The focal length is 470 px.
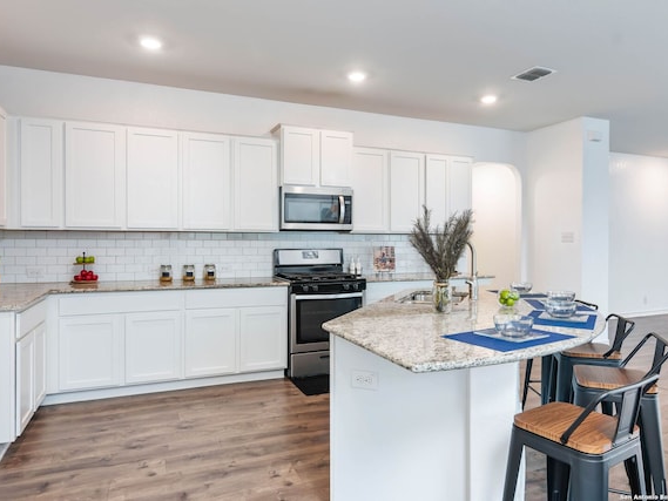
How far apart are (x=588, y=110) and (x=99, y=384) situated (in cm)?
555

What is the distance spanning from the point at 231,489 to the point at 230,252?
2.60 m

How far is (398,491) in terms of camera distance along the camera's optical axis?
2.05m

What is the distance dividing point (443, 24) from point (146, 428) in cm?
339

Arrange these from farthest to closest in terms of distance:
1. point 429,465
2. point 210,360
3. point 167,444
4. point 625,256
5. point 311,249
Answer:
point 625,256 → point 311,249 → point 210,360 → point 167,444 → point 429,465

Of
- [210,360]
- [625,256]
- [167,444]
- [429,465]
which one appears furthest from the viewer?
[625,256]

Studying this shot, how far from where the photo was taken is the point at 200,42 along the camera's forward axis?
11.4 ft

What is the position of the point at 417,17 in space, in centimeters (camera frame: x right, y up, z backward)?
(54, 152, -304)

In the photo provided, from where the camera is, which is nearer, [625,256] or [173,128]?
[173,128]

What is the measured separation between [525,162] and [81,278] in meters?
5.41

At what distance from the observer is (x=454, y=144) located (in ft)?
19.0

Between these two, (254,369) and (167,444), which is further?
(254,369)

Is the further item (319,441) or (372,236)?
(372,236)

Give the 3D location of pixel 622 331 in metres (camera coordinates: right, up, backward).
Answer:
(1.58, -0.44, -2.53)

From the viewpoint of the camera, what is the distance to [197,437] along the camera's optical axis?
10.1ft

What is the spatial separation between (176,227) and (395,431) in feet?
9.49

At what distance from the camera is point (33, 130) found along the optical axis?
3.78 m

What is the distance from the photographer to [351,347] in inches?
81.4

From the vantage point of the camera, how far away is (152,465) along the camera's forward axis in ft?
8.91

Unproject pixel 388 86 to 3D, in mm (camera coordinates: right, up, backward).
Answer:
(507, 1537, -4380)

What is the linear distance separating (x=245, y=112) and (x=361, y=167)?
1291mm

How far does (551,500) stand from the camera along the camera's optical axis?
1.82 m

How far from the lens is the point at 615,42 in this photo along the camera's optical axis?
133 inches
